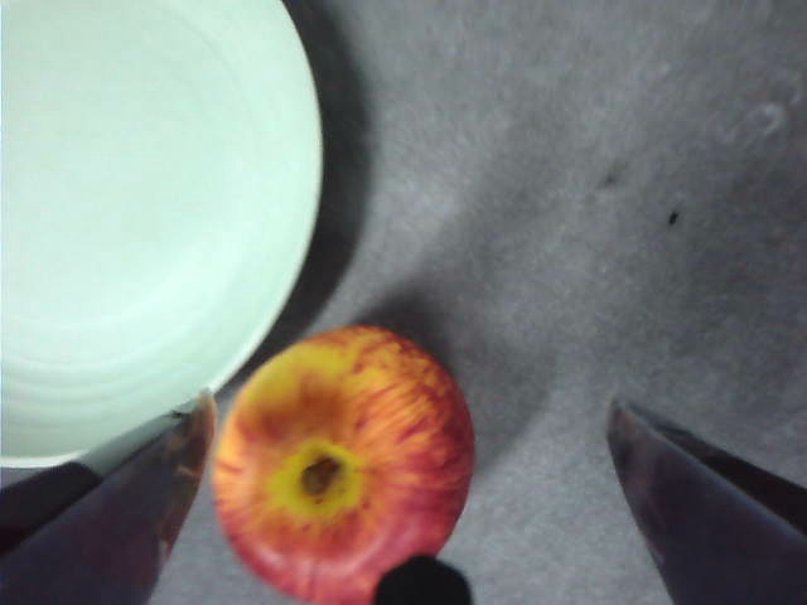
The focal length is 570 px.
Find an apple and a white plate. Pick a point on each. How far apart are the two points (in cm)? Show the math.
Apple: pixel (343, 469), depth ≈ 14.1 cm
White plate: pixel (164, 141), depth ≈ 20.5 cm
Offset across the image ≈ 12.2 cm
Depth offset = 20.5 − 14.1 = 6.4 cm
Distance = √(offset across the image² + depth offset²) = √(12.2² + 6.4²) = 13.8 cm
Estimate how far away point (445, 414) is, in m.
0.145
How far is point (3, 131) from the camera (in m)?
0.210
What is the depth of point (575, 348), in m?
0.196
